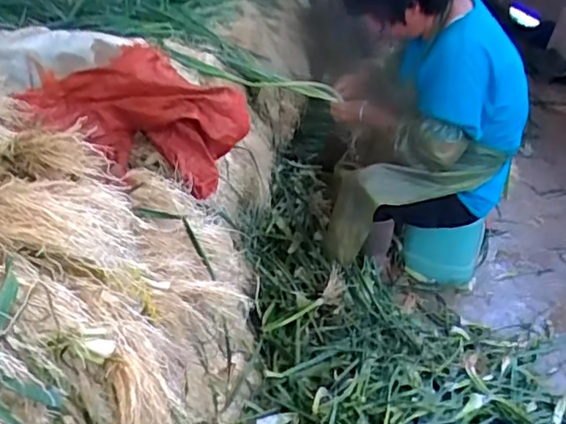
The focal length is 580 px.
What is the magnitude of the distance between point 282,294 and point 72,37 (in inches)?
35.32

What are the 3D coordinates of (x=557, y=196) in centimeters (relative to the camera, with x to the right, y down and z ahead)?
(110.3, -6.3, 231.1)

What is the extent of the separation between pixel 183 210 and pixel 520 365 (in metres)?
1.05

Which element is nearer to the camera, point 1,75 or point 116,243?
point 116,243

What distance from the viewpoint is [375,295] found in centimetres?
160.0

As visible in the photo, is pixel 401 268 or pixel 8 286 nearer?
pixel 8 286

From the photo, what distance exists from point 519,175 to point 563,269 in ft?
1.84

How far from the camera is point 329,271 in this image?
5.179ft

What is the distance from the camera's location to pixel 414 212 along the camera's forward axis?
5.019 feet

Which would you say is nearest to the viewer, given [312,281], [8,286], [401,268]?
[8,286]

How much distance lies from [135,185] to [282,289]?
869 millimetres

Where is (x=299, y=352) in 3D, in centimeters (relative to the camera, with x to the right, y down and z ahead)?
(4.1, 35.8, 147.7)

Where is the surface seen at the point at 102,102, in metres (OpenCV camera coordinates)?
(-0.267, -0.162, 0.867)

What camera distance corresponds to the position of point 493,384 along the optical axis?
133.6 centimetres

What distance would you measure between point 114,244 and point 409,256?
1.43 metres

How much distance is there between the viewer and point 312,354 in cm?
146.1

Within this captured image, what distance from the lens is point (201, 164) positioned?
2.939 ft

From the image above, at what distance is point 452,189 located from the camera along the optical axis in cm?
156.4

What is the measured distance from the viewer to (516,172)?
234.7 cm

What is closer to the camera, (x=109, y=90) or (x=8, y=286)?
(x=8, y=286)

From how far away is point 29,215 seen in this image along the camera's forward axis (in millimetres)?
525

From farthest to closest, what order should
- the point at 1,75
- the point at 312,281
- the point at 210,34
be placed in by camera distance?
the point at 210,34 → the point at 312,281 → the point at 1,75

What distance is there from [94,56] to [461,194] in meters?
1.06
